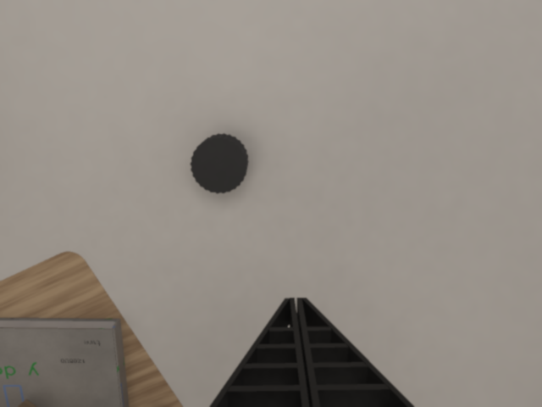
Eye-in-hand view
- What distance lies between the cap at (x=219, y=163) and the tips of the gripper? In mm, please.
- 122 millimeters from the fingertips.
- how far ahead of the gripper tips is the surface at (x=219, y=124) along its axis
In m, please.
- Looks like 0.138 meters.
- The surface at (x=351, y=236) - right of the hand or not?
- yes
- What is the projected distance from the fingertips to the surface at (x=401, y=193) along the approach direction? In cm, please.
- 13.8 centimeters ahead.
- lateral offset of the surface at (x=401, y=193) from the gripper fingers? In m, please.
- From here, 0.086 meters to the right.
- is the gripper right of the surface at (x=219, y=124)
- yes
